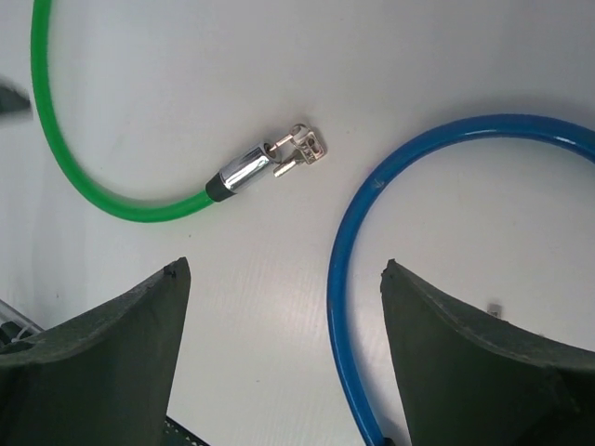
I'm trying to figure out if point (323, 388) or point (539, 239) is closer to the camera. Which?
A) point (539, 239) B) point (323, 388)
Answer: A)
Is point (216, 136) farther from the camera than point (306, 22), or is it the other way around?
A) point (216, 136) B) point (306, 22)
Answer: A)
is point (474, 163) nearer to camera compared to point (311, 419)
A) Yes B) No
Answer: A)
